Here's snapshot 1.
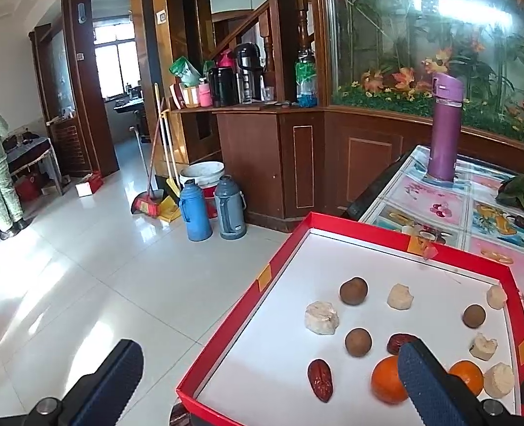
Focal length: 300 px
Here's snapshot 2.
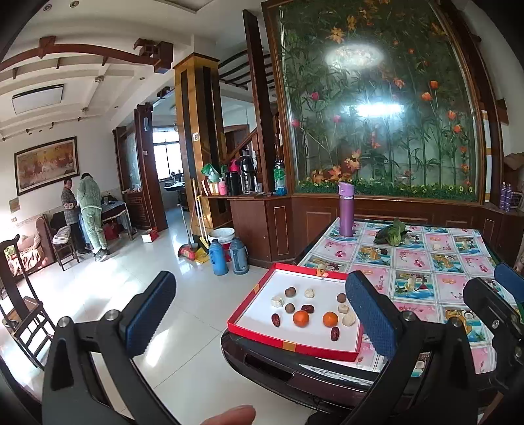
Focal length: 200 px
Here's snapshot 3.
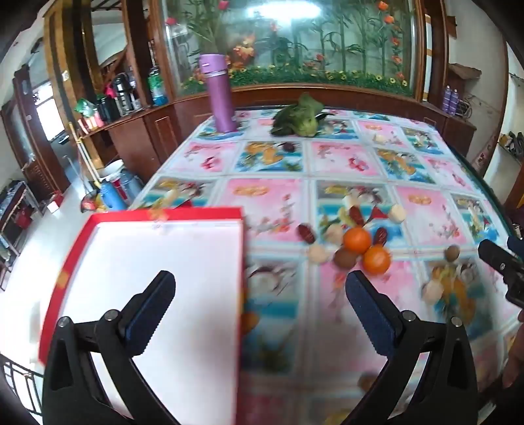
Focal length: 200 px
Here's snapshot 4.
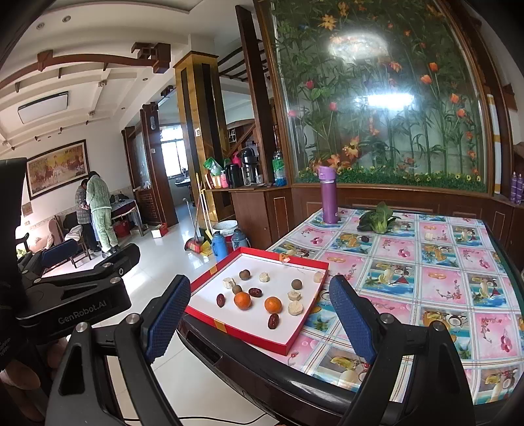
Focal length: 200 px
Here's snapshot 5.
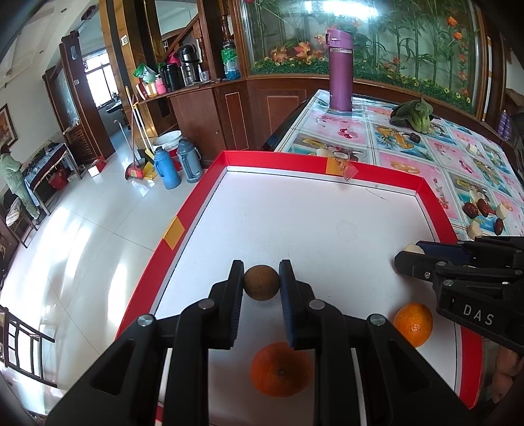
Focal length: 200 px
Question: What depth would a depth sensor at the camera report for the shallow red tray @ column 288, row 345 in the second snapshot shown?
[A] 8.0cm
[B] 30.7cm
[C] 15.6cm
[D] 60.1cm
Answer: B

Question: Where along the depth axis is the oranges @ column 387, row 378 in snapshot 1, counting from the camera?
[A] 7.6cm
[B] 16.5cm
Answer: B

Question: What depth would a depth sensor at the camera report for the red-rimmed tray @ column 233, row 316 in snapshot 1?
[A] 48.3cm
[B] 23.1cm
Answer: B

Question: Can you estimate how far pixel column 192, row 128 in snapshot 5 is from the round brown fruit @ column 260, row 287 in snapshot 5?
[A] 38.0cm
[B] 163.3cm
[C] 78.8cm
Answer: B

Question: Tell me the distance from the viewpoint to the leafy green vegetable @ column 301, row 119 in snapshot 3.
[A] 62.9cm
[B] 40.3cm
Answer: B

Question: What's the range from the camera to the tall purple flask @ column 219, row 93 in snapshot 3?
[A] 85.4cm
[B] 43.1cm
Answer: B

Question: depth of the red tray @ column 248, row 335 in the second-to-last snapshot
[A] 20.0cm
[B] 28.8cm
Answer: B

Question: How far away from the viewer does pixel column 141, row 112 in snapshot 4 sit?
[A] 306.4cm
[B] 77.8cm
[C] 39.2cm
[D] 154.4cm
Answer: A

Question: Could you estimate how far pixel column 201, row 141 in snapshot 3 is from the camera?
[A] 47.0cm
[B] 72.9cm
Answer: A

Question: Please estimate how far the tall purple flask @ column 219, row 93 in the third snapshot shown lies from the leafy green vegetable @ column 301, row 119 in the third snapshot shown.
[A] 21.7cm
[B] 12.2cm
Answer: A

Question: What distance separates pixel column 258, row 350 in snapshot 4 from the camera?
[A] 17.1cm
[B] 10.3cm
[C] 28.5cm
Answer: C

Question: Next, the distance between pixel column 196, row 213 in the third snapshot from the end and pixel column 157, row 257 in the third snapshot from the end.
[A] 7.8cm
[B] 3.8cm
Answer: A

